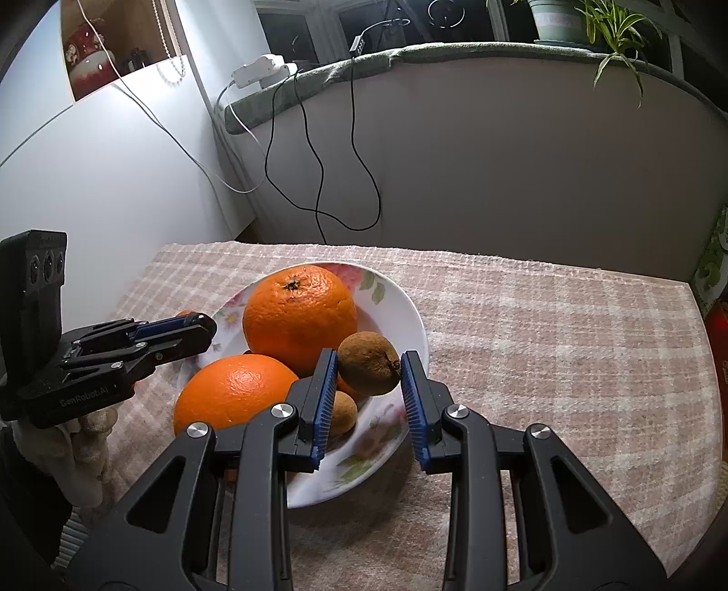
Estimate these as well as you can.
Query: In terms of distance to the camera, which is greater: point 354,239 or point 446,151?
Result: Point 354,239.
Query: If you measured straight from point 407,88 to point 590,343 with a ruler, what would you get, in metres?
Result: 0.435 meters.
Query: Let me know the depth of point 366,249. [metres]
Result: 0.279 meters.
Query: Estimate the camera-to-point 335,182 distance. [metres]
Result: 0.550 meters.
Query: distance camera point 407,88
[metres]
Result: 0.370 meters.
